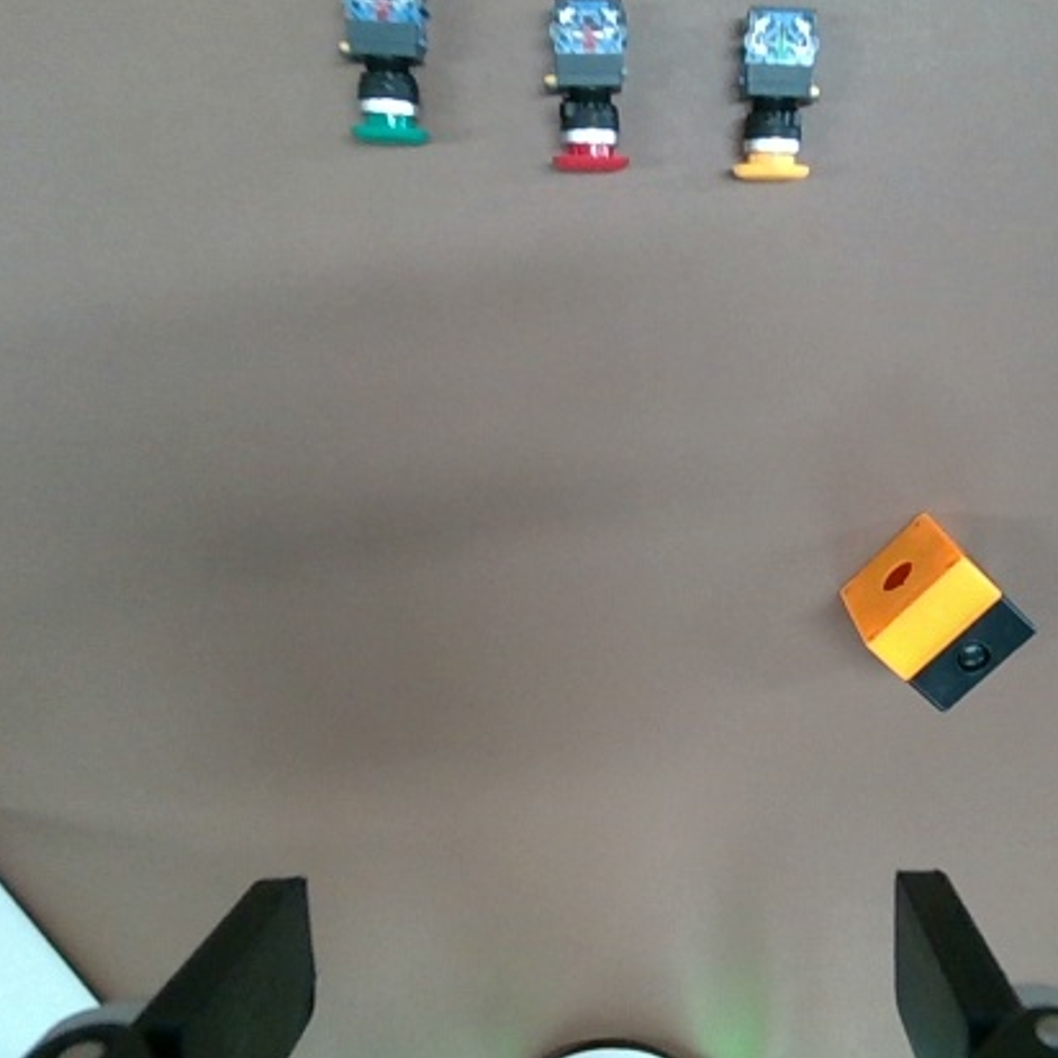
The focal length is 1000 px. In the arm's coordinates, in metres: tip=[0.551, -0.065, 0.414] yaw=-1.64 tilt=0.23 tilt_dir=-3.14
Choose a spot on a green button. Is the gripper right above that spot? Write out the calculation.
Green button: pixel (386, 65)
Going straight down, the gripper lands at: (627, 385)
Gap right in the image ≈ -0.113 m
Gap up in the image ≈ 0.166 m
Image right, in the arm's axes = (cos(yaw), sin(yaw)) = (cos(-1.64), sin(-1.64)) = (-0.069, -0.998)
Image up, in the arm's axes = (-sin(yaw), cos(yaw)) = (0.998, -0.069)
Move = gap right × image right + gap up × image up = -0.113 × (-0.069, -0.998) + 0.166 × (0.998, -0.069) = (0.173, 0.101) m
Goal = tip + move = (0.551, -0.065) + (0.173, 0.101) = (0.724, 0.036) m
Length of the move = √(0.173² + 0.101²) = 0.200 m
Lined up (within 0.02 m)? 0.200 ≥ 0.02, so no
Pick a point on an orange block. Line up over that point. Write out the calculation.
Orange block: pixel (930, 609)
Going straight down, the gripper lands at: (627, 385)
Gap right in the image ≈ 0.161 m
Gap up in the image ≈ -0.111 m
Image right, in the arm's axes = (cos(yaw), sin(yaw)) = (cos(-1.64), sin(-1.64)) = (-0.069, -0.998)
Image up, in the arm's axes = (-sin(yaw), cos(yaw)) = (0.998, -0.069)
Move = gap right × image right + gap up × image up = 0.161 × (-0.069, -0.998) + (-0.111) × (0.998, -0.069) = (-0.122, -0.153) m
Goal = tip + move = (0.551, -0.065) + (-0.122, -0.153) = (0.429, -0.218) m
Length of the move = √((-0.122)² + (-0.153)²) = 0.196 m
Lined up to begin with (within 0.02 m)? 0.196 ≥ 0.02, so no
